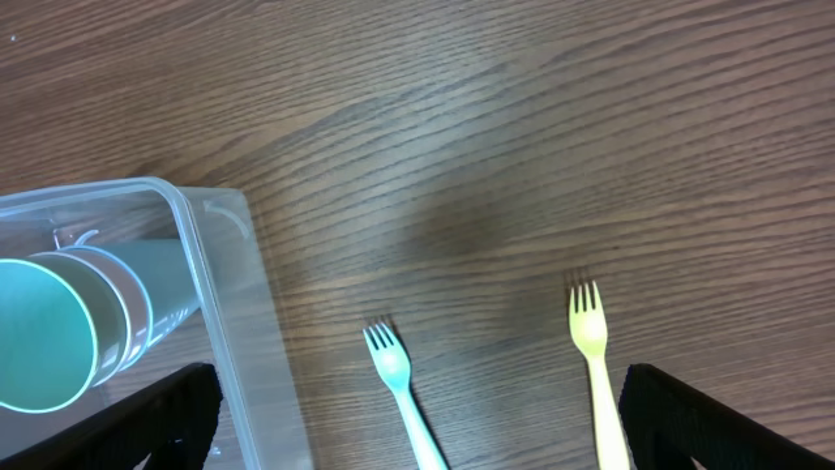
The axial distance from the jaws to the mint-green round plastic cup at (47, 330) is 4 inches.
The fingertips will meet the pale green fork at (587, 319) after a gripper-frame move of 5 inches right, 4 inches down and 7 inches forward.
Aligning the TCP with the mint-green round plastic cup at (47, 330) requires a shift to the left.
